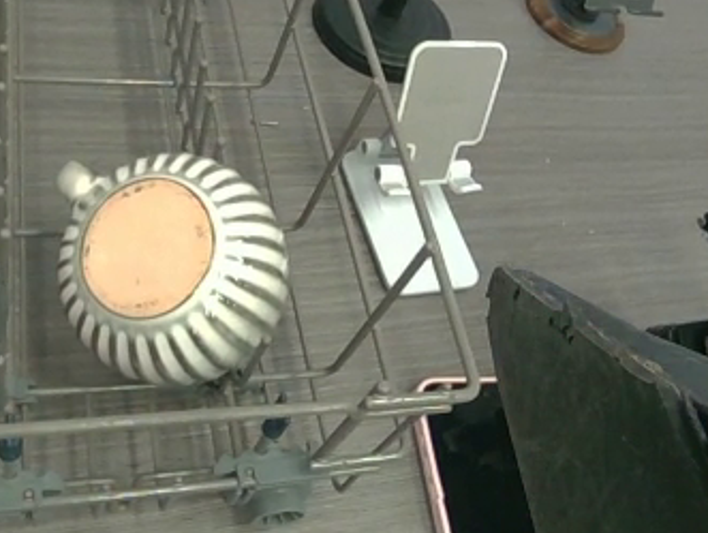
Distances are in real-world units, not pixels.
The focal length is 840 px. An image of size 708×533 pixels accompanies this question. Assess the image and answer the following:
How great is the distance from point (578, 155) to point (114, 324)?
0.432m

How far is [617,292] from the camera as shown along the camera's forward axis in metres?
0.592

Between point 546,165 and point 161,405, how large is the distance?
34.6 centimetres

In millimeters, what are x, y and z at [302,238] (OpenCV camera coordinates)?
(-33, -18, 524)

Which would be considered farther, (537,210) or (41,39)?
(537,210)

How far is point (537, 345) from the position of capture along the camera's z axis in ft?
0.428

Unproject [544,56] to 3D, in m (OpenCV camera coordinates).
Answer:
(0.158, -0.176, 0.708)

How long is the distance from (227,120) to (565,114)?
281 millimetres

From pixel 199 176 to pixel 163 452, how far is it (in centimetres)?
15.5

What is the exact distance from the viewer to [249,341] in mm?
350

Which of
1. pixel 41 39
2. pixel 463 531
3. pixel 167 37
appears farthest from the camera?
pixel 167 37

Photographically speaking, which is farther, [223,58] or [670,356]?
[223,58]

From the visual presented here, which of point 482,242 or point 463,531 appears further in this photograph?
point 482,242

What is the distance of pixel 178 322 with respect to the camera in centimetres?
33.0

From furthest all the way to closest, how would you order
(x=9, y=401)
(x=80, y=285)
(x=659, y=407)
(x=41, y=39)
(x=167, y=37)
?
(x=167, y=37)
(x=41, y=39)
(x=9, y=401)
(x=80, y=285)
(x=659, y=407)

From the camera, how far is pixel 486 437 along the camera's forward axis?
483 millimetres

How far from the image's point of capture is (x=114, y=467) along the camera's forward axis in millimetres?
412

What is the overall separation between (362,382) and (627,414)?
15.28 inches

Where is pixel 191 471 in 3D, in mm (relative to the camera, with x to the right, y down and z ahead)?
(-74, 92, 385)

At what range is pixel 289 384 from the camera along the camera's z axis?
1.536 ft

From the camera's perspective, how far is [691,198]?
26.50 inches

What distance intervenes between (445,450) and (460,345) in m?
0.166

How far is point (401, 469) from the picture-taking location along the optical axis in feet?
1.531
